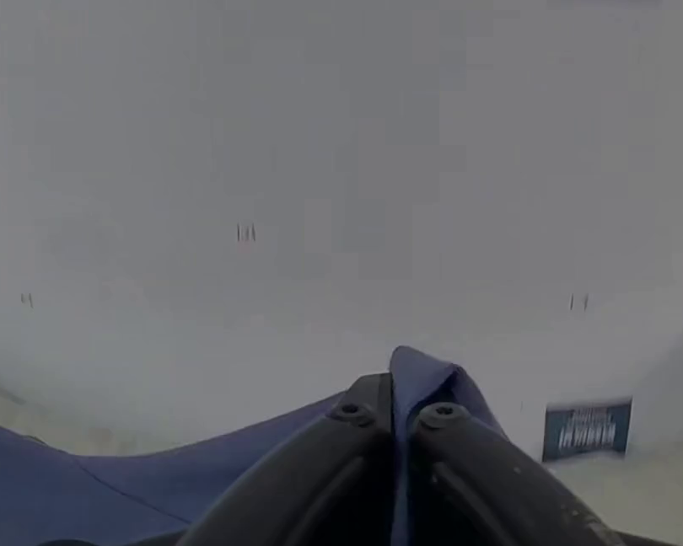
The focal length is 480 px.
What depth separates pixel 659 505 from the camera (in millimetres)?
633

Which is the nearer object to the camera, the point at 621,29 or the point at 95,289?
the point at 621,29

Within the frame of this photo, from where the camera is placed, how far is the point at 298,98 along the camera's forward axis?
32.13 inches

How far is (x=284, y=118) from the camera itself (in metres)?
0.830

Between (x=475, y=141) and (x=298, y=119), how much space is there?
0.316 meters

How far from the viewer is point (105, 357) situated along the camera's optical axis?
1.046m

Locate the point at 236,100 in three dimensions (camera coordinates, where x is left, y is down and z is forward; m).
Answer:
(0.203, -0.312, 0.842)

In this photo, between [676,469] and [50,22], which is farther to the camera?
[50,22]

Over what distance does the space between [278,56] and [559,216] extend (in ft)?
1.909

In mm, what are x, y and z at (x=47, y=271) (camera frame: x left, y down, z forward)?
(711, 29, 1039)

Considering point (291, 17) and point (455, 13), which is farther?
point (291, 17)

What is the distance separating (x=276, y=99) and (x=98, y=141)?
424 mm

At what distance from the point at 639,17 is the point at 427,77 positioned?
414 mm

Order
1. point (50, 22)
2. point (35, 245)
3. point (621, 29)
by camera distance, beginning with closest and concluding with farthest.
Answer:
1. point (621, 29)
2. point (50, 22)
3. point (35, 245)

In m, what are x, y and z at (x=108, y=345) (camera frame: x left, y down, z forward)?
(0.536, 0.185, 1.036)

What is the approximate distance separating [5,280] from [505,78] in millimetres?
1279

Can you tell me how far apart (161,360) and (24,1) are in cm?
93.1

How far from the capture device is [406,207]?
820 mm

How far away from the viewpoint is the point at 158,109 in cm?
88.2

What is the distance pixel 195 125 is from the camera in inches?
34.32

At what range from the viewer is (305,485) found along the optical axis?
0.076 m

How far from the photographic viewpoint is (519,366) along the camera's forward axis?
0.844 m

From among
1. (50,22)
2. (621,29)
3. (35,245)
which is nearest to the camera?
(621,29)
